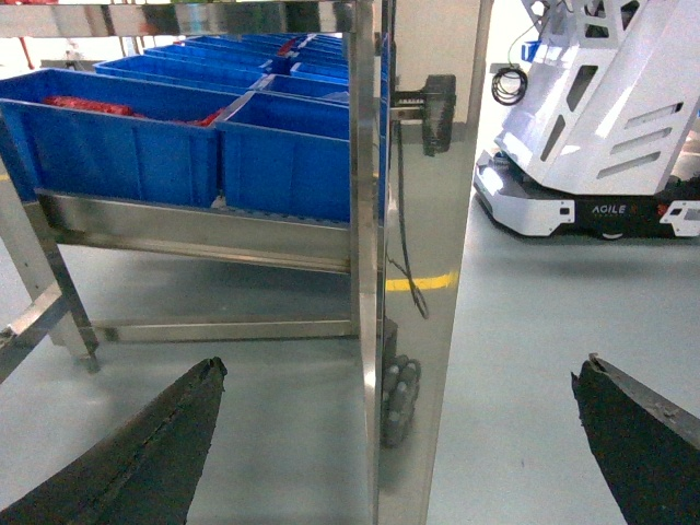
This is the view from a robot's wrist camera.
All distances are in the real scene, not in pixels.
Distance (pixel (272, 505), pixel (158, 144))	0.66 m
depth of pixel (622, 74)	1.25 m
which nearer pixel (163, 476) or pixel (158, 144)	pixel (163, 476)
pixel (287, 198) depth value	0.90 m
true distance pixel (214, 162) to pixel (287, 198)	0.16 m
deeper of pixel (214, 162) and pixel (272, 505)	pixel (214, 162)
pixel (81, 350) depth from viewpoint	0.87 m
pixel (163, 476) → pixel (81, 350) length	0.95 m
